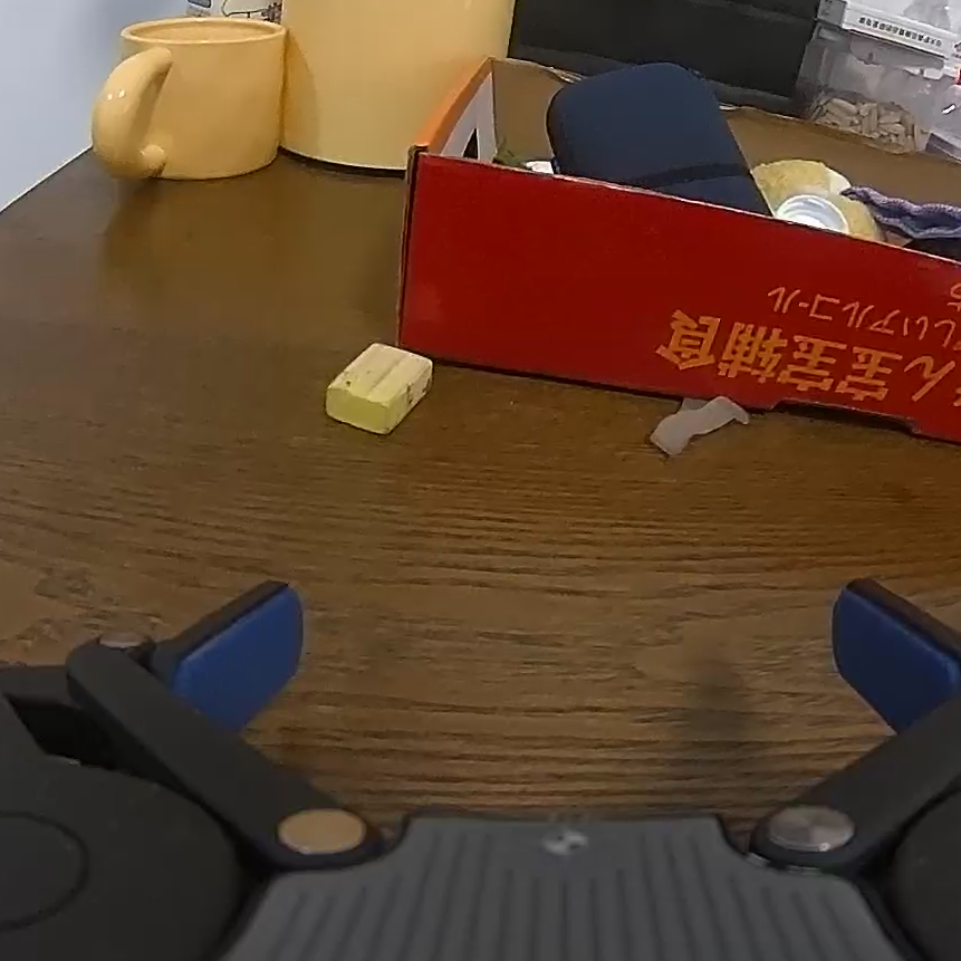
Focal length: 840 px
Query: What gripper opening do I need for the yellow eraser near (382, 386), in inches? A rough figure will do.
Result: about 1 in
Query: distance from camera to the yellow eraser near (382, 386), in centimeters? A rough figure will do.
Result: about 25 cm
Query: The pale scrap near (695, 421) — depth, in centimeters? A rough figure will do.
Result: about 27 cm
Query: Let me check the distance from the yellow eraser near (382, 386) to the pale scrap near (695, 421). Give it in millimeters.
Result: about 101 mm
